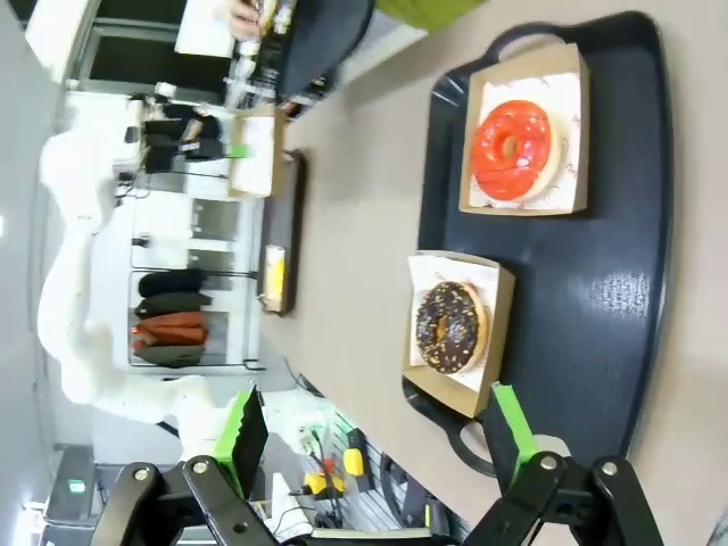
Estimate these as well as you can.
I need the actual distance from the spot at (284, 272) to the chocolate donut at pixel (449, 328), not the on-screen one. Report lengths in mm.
565
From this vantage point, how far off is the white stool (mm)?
not found
